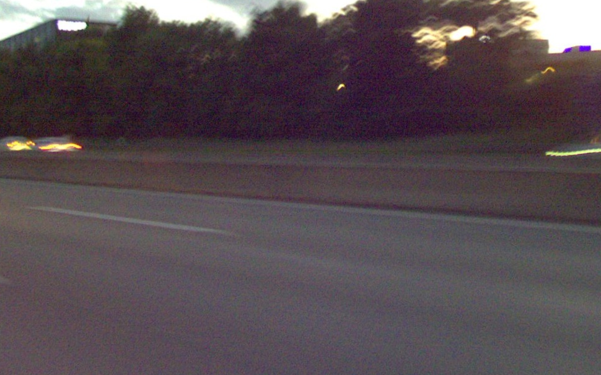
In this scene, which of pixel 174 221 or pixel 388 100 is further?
pixel 388 100

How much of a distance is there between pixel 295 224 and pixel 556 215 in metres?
4.37

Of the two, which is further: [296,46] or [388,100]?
[296,46]

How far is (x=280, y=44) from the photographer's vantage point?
51150 millimetres

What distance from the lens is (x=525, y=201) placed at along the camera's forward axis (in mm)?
10698

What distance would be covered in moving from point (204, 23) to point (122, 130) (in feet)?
56.8

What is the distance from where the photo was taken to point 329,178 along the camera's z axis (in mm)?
13672

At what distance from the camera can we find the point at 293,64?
49.2m

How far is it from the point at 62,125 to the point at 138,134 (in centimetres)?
1407

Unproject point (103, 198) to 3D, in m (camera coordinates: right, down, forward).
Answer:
(-5.12, 0.27, 16.37)

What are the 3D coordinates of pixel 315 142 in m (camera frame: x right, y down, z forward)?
(1.13, -3.44, 48.19)

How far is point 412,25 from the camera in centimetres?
4029

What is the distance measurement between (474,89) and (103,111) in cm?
4816

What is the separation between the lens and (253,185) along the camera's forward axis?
1526 centimetres

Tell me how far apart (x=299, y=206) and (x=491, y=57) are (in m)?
30.1

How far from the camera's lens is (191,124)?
56.8m

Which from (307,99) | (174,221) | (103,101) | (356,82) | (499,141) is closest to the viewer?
(174,221)

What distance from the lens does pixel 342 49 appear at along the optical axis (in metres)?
44.8

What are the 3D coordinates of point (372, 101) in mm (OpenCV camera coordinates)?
(5389, -6276, 45642)

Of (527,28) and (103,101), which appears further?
(103,101)

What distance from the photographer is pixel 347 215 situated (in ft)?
38.3

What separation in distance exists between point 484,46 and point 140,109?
3910 cm

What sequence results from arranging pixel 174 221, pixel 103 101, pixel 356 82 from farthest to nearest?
pixel 103 101 > pixel 356 82 > pixel 174 221
